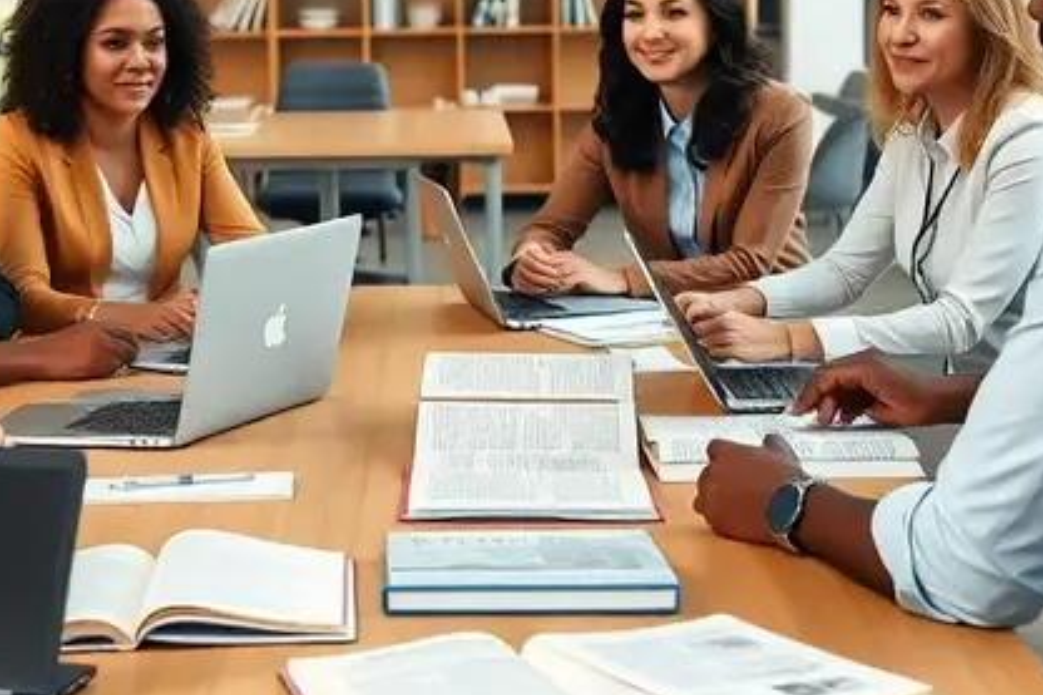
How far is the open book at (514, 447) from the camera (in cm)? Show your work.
Edge pixels: (404, 506), (657, 508)
Actual span ≈ 28.5 cm
Span in pixels = sqrt((657 - 404)^2 + (508 - 506)^2) = 253 px
Focal length ≈ 2170 px
Depth = focal length * actual span / span in pixels = 2170 * 28.5 / 253 = 244.4 cm
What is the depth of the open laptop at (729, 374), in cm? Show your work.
Edge pixels: (625, 238), (813, 371)
Actual span ≈ 29.1 cm
Span in pixels = sqrt((813 - 625)^2 + (371 - 238)^2) = 230 px
Depth = focal length * actual span / span in pixels = 2170 * 29.1 / 230 = 274.6 cm
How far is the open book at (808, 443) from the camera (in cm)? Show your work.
Edge pixels: (643, 448), (920, 450)
Actual span ≈ 30.9 cm
Span in pixels = sqrt((920 - 643)^2 + (450 - 448)^2) = 277 px
Depth = focal length * actual span / span in pixels = 2170 * 30.9 / 277 = 242.1 cm
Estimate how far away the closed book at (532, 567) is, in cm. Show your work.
Edge pixels: (384, 571), (673, 571)
Actual span ≈ 24.9 cm
Span in pixels = 673 - 384 = 289 px
Depth = focal length * actual span / span in pixels = 2170 * 24.9 / 289 = 187.0 cm
